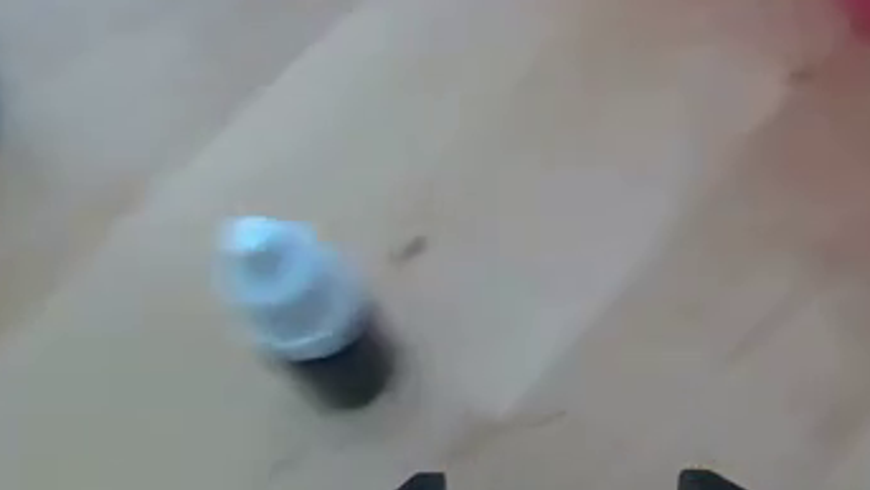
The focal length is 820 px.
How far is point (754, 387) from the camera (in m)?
0.14
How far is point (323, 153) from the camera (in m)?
0.17
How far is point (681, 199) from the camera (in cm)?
15.7
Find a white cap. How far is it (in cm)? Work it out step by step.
Location: (285, 280)
Edges: (231, 221), (340, 348)
Size in pixels = √((340 - 231)² + (348 - 221)²) = 167 px
Real size ≈ 2.6 cm
Distance = focal length × real size / size in pixels = 820 × 2.6 / 167 = 12.8 cm
